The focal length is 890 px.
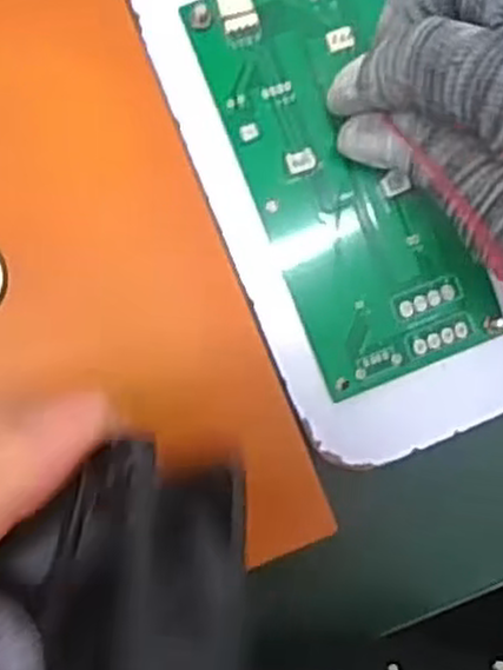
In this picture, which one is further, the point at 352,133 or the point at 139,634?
the point at 352,133

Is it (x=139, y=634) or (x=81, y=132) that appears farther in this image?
(x=81, y=132)

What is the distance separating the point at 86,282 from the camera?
0.951 ft

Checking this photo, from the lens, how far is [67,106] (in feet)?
0.973

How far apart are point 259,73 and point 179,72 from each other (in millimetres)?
25

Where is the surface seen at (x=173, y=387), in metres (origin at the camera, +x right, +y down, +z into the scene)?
(-0.024, 0.017, 0.285)

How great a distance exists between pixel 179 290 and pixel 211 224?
0.024 meters

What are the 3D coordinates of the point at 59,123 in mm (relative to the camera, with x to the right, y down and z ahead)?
(-59, -66, 296)

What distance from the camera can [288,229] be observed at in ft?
0.981

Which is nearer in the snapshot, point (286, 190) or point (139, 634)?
point (139, 634)

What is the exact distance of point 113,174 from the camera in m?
0.295

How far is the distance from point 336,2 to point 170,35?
54mm

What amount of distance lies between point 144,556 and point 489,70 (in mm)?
158

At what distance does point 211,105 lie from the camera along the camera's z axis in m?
0.298

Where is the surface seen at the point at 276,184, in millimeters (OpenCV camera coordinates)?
(9, -49, 298)

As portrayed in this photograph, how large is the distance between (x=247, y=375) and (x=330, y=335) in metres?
0.032

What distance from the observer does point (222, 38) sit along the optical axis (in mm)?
296

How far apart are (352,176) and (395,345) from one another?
0.189 feet

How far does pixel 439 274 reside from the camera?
0.978 ft

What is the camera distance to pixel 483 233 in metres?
0.256

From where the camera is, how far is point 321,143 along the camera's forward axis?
0.978 ft
